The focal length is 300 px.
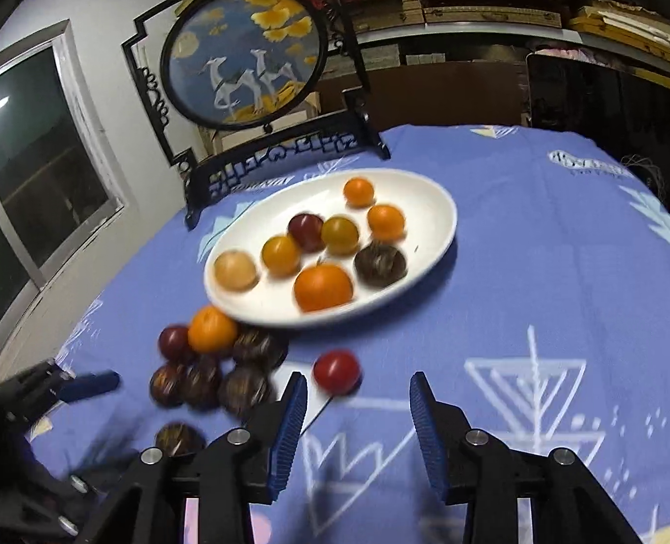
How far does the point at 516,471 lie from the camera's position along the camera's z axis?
0.06 meters

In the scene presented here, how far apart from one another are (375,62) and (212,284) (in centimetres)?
119.8

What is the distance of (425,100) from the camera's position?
102.3cm

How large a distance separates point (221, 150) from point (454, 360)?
161.5cm

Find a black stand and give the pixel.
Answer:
(248,53)

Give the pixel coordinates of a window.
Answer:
(29, 165)

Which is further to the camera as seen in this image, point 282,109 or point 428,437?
point 282,109

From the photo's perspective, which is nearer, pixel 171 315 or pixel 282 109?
pixel 171 315

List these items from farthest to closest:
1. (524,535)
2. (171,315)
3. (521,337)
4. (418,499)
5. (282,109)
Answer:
(282,109), (171,315), (521,337), (418,499), (524,535)

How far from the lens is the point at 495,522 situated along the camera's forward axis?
1.54 inches

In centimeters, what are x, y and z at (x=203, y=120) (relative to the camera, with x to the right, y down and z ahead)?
(-24.7, -28.6, 47.3)

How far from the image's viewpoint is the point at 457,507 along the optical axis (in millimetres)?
108

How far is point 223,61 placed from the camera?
41.8cm

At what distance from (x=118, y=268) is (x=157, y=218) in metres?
0.32

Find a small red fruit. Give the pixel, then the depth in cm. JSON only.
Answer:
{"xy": [337, 369], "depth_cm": 17.6}

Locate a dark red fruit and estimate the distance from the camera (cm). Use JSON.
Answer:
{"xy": [176, 341], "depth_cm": 23.0}

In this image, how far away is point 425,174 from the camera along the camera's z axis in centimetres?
40.9

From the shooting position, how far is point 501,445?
0.215ft

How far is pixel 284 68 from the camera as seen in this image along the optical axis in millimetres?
447

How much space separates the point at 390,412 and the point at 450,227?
15.3cm

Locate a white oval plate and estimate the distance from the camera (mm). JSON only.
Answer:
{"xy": [430, 210], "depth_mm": 291}

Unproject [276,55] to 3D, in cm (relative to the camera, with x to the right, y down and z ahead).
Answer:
(-11.2, -38.7, 42.9)
